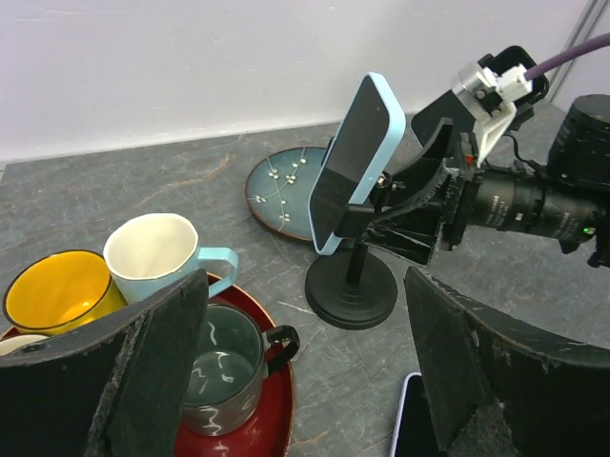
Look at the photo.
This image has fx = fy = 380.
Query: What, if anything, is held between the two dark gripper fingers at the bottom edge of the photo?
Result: Nothing appears to be held between those two fingers.
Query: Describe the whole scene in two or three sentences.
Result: A gray tabletop against a pale wall holds several cups on a red tray at the left, a round dark plate with a white branch-like pattern, and a light-blue-edged phone upright at a black stand with a round base. A second, black robot arm reaches in from the right beside the phone and stand. The dark fingers of the camera's own gripper show at the bottom, with part of another flat, dark-screened device on the table between them.
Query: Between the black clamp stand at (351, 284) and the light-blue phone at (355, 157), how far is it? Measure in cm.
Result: ~19.1 centimetres.
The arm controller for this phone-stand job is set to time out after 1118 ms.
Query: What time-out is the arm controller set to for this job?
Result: The arm controller's time-out is set to 1118 ms.
